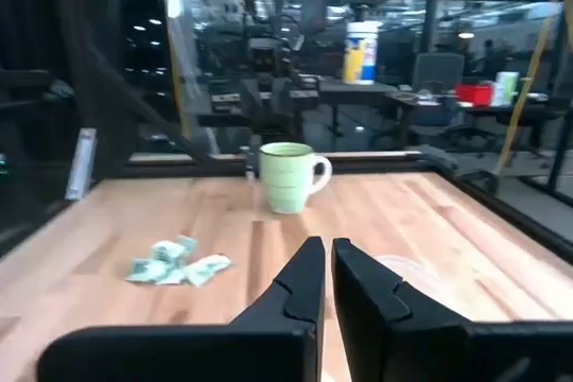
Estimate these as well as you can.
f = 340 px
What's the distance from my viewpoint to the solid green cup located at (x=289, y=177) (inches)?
~21.3 in
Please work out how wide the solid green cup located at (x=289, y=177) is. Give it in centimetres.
~12.9 cm
